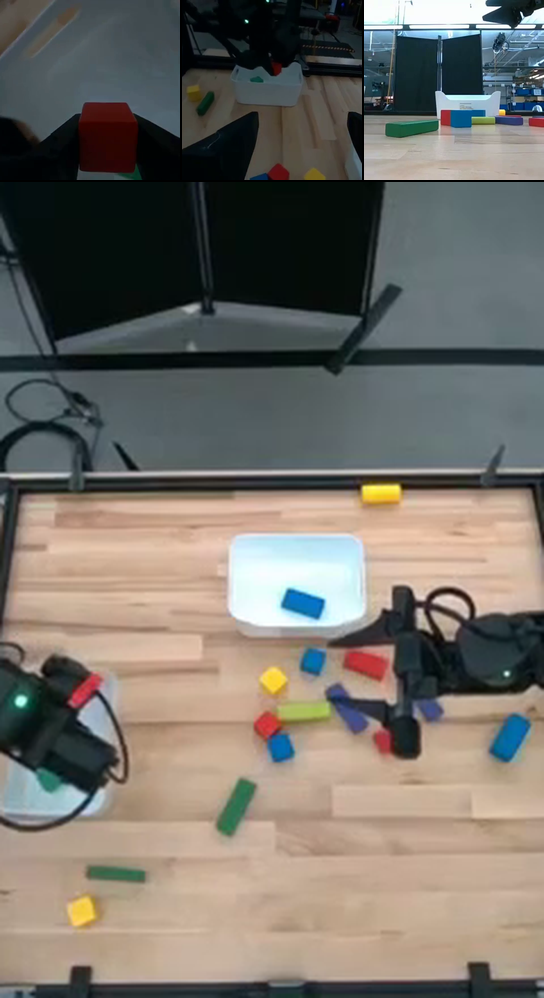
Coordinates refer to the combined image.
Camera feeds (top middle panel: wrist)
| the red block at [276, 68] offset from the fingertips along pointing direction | 350 mm |
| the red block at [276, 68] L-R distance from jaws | 46 mm left |
